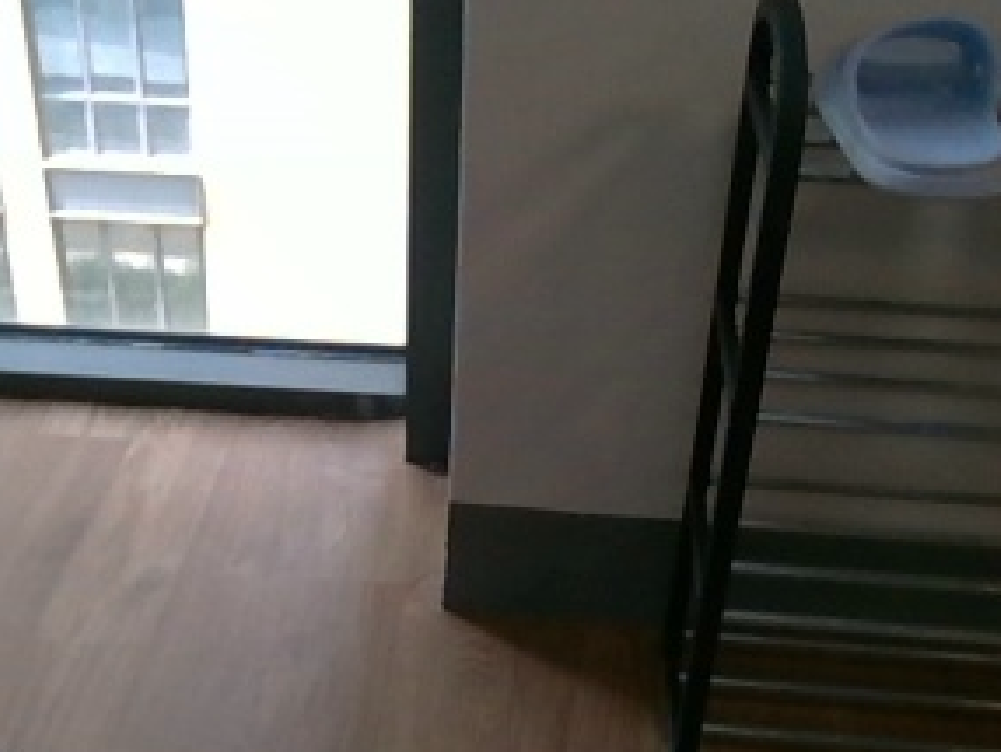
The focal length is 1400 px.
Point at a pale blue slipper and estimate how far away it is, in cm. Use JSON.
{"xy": [908, 96], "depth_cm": 74.9}
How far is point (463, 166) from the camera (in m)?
0.941
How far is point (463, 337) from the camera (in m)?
1.015
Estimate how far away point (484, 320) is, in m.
1.007
